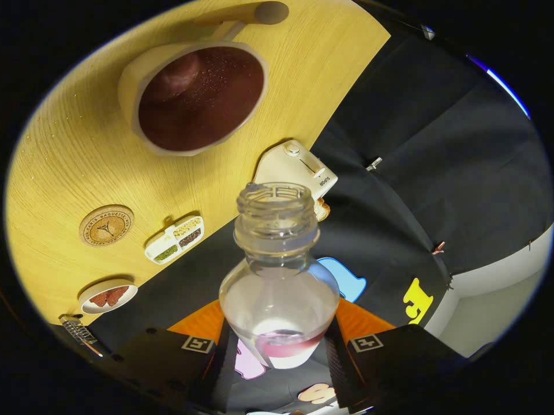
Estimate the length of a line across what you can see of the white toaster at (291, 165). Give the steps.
Real size ≈ 17.9 cm
Opposite edges: (261, 157), (337, 179)
Size in pixels = sqrt((337 - 261)^2 + (179 - 157)^2) = 79 px
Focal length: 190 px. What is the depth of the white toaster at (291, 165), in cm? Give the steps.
Distance from the camera = focal length * real size / size in pixels = 190 * 17.9 / 79 = 43.1 cm
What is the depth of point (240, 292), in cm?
8.7
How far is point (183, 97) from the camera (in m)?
0.120
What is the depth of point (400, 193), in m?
0.988
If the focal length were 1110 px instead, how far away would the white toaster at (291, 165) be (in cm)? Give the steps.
Distance from the camera = focal length * real size / size in pixels = 1110 * 17.9 / 79 = 251.5 cm
